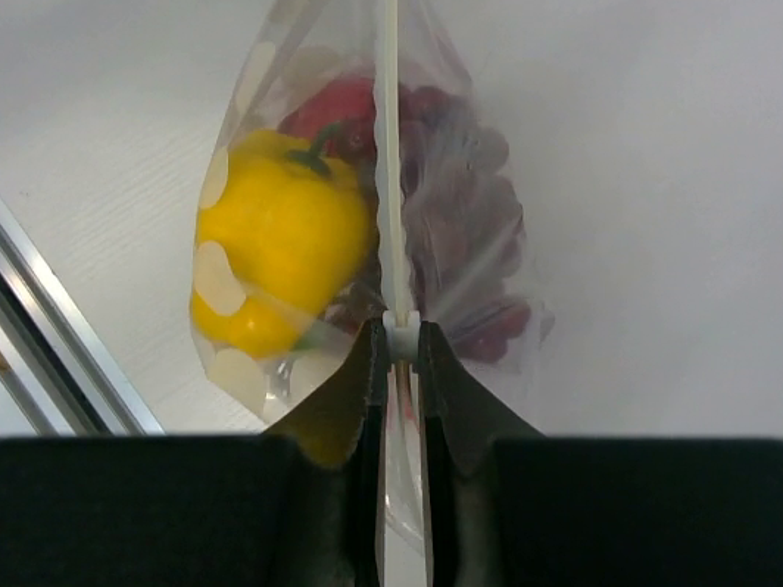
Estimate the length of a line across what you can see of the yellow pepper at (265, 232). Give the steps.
Real size ≈ 5.9 cm
Edges: (210, 206), (354, 274)
Size in the image = √((354 - 210)² + (274 - 206)²) = 159 px
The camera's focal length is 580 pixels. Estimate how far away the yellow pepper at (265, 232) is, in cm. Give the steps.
Depth = focal length × real size / size in the image = 580 × 5.9 / 159 = 21.5 cm
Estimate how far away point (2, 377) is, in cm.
36.2
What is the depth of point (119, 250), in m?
0.371
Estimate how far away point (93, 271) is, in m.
0.369
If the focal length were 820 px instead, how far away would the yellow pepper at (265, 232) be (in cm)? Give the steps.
Depth = focal length × real size / size in the image = 820 × 5.9 / 159 = 30.4 cm
